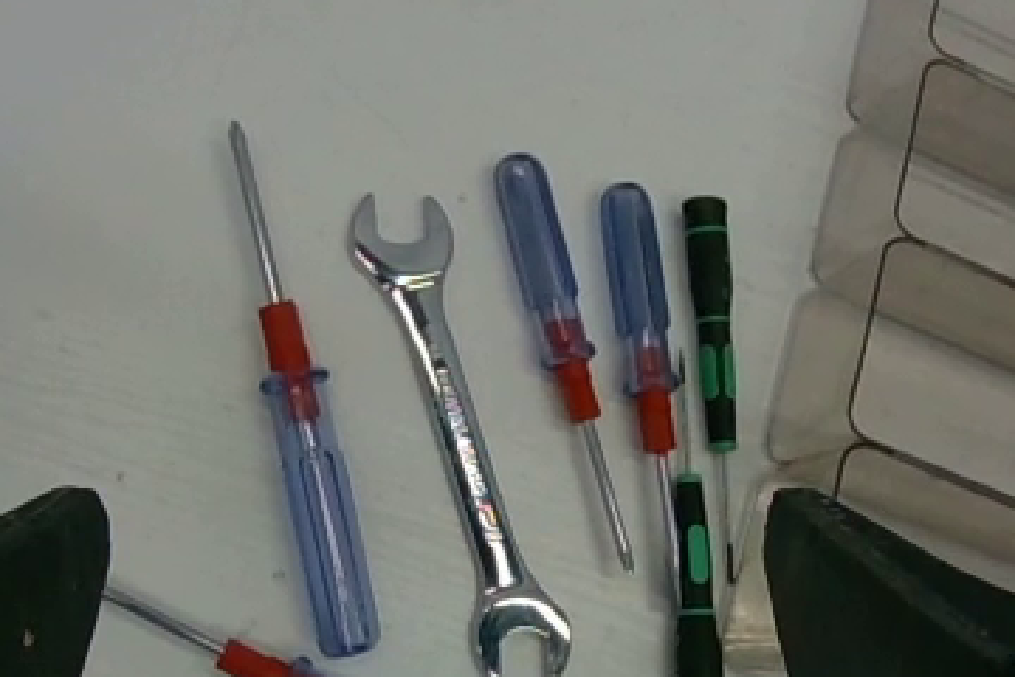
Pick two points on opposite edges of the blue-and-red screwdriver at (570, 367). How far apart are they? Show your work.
Actual span ~ 15.5 cm
Edge pixels: (513, 157), (626, 571)
Span in pixels = sqrt((626 - 513)**2 + (571 - 157)**2) = 429 px
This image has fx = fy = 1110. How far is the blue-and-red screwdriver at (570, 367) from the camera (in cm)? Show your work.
Depth = focal length * actual span / span in pixels = 1110 * 15.5 / 429 = 40.1 cm
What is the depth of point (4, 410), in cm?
35.7
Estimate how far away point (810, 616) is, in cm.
13.1
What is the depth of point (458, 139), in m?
0.418
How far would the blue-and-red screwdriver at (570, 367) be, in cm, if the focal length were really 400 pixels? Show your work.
Depth = focal length * actual span / span in pixels = 400 * 15.5 / 429 = 14.5 cm
